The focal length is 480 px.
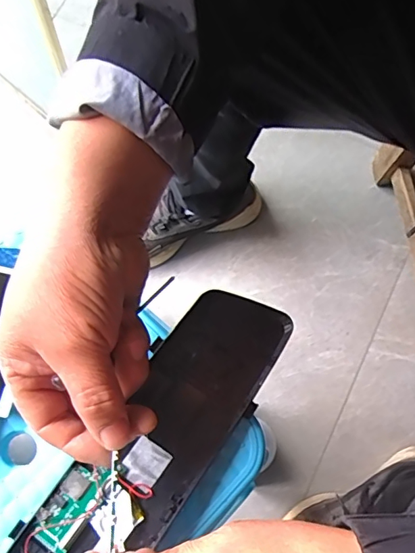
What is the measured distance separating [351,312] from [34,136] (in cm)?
67.8

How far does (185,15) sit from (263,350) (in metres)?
0.208

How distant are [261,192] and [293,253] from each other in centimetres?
12.6

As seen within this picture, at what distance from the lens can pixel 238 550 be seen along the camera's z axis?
192 mm

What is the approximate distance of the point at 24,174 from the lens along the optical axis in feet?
3.551

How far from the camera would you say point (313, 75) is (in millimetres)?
416

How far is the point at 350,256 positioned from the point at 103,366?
719mm

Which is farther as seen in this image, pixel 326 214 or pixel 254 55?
pixel 326 214

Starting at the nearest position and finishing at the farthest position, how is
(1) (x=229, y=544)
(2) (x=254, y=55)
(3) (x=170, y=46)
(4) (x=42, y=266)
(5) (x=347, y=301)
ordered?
1. (1) (x=229, y=544)
2. (4) (x=42, y=266)
3. (3) (x=170, y=46)
4. (2) (x=254, y=55)
5. (5) (x=347, y=301)

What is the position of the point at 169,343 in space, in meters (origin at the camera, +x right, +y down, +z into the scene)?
(-0.028, 0.049, 0.341)

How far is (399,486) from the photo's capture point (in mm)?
605

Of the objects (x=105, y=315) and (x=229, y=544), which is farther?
(x=105, y=315)

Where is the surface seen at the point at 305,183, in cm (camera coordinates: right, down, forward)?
(17.7, -16.2, 93.5)

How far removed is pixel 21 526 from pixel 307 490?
22.19 inches

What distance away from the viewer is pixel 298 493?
732mm

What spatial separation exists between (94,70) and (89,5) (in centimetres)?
94.1

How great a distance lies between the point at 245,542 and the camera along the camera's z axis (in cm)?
19.6

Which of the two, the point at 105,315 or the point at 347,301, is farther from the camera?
the point at 347,301

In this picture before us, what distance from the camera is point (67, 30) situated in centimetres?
103.8

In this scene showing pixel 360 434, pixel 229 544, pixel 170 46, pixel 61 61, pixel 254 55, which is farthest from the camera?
pixel 360 434

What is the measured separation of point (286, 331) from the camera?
35.2cm

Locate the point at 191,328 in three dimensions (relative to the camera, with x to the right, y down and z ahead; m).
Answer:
(-0.012, 0.039, 0.347)

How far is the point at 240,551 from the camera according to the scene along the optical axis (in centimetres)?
19.1
